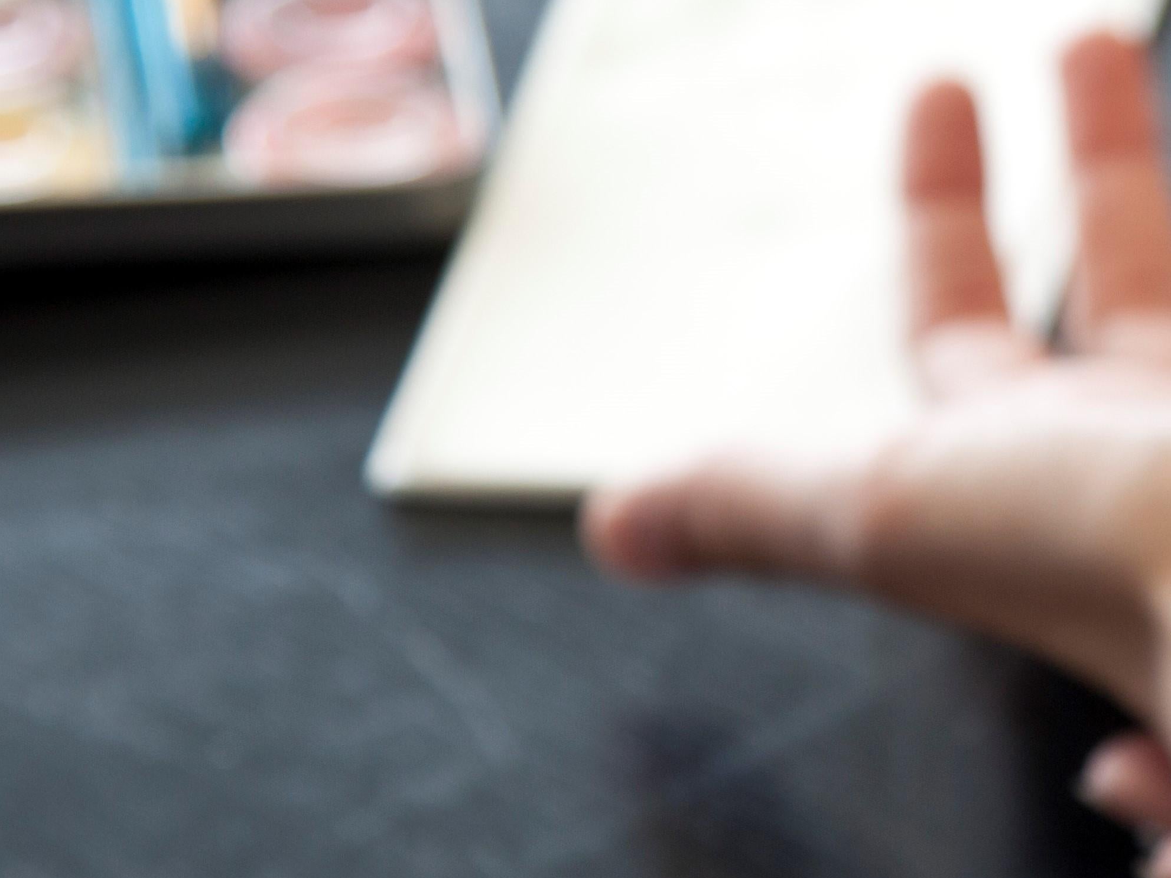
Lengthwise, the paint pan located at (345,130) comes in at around 1.8 inches.
